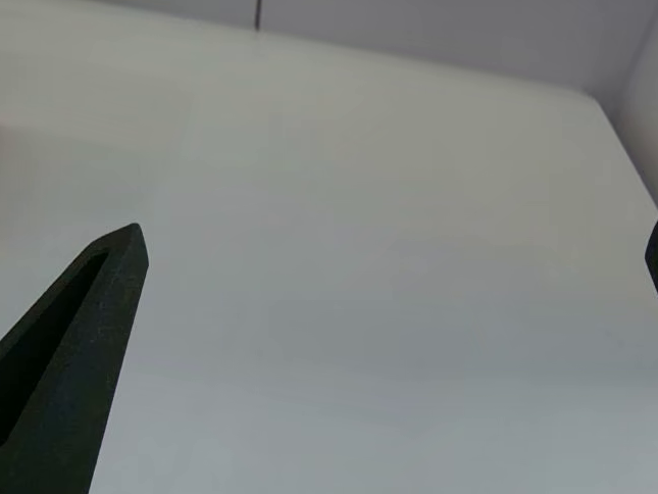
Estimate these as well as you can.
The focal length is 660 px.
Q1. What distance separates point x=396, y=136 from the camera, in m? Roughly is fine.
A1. 0.57

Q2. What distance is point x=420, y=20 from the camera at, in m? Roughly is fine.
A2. 0.69

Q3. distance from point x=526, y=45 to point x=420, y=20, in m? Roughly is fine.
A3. 0.12

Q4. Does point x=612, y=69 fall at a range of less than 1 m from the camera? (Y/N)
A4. Y

